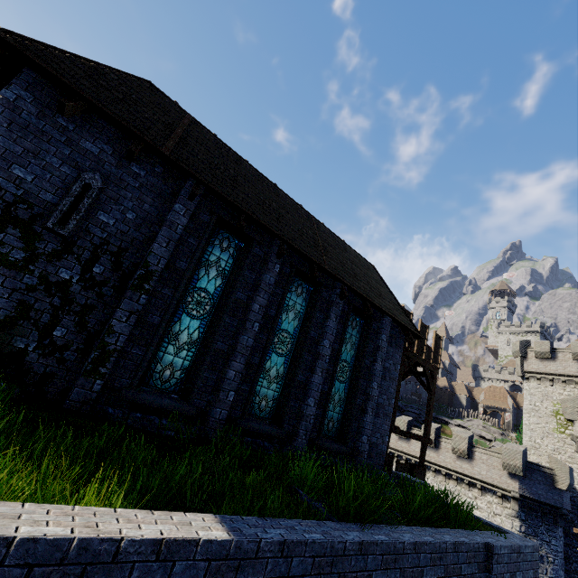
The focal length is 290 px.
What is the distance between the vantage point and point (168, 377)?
7.13 meters

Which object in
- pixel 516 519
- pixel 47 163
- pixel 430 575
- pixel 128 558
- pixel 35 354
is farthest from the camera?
pixel 516 519

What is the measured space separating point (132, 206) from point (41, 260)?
7.23 ft

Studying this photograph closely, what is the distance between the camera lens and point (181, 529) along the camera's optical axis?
9.47 feet

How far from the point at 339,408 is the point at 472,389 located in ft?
262

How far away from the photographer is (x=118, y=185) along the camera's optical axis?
691 centimetres

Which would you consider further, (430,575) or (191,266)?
(191,266)

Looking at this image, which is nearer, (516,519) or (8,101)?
(8,101)

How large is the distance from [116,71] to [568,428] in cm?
4232

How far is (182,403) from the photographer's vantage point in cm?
700

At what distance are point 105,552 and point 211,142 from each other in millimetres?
10379

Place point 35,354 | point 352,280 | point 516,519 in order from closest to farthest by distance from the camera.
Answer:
1. point 35,354
2. point 352,280
3. point 516,519

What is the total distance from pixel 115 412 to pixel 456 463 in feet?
103

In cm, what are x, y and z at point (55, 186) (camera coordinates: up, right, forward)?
(219, -498, 617)

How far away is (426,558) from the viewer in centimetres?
506

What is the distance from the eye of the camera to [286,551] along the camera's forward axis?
3418mm

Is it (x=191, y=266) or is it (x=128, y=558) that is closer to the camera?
(x=128, y=558)

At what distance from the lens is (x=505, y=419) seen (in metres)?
62.8

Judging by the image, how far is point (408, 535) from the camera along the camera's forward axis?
16.8 ft

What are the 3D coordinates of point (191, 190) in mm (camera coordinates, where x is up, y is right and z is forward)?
(2578, -2555, 7535)

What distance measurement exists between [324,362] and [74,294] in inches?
282

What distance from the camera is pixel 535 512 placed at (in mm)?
22734

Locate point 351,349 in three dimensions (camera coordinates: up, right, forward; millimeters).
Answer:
(-2376, 2447, 11266)
